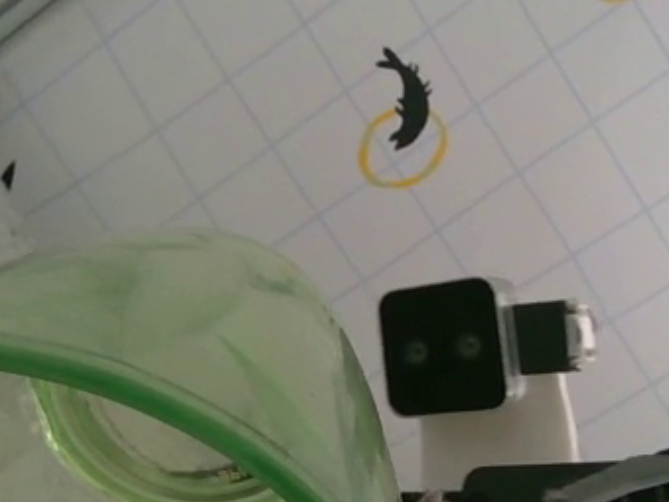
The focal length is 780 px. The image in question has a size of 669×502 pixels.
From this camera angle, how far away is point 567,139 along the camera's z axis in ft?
2.102

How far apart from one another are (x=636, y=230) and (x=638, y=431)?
17.7cm

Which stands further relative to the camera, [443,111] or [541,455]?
[443,111]

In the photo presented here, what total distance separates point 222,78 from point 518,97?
25.7 centimetres

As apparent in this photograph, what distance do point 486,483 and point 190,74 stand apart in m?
0.559

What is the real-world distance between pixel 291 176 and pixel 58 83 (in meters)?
0.230

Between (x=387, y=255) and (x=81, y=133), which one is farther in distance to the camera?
(x=81, y=133)

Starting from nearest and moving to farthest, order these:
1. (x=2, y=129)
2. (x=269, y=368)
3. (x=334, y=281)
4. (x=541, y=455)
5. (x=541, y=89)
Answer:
1. (x=269, y=368)
2. (x=541, y=455)
3. (x=541, y=89)
4. (x=334, y=281)
5. (x=2, y=129)

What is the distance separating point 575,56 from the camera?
0.633 m

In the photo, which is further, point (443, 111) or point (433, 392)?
point (443, 111)

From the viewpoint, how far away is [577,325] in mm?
238

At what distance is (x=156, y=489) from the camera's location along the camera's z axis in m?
0.157

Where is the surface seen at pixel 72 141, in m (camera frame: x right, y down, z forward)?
(-0.238, -0.099, 0.727)

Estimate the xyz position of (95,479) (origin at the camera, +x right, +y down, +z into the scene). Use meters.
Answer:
(-0.047, 0.045, 0.154)

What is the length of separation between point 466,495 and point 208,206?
52.6 cm

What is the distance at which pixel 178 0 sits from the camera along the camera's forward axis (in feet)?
2.273

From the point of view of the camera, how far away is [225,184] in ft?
2.303

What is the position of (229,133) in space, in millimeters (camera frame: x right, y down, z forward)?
(-91, -103, 697)

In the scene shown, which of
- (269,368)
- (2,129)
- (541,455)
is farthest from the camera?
(2,129)

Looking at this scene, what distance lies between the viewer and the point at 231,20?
68.6cm

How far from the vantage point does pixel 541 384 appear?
235mm

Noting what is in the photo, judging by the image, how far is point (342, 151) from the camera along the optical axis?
67.9 centimetres
